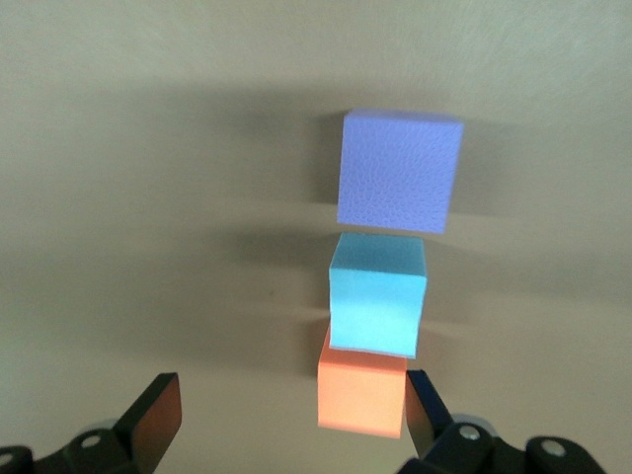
Jaw opening for the blue block at (x=378, y=278)? [centimeters]
5.7 cm
Okay, and how long is the blue block at (x=378, y=278)? [centimeters]
8.2 cm
Work out how far the purple block at (x=400, y=155) is from the camera's viewpoint. [centimeters]
20.0 cm
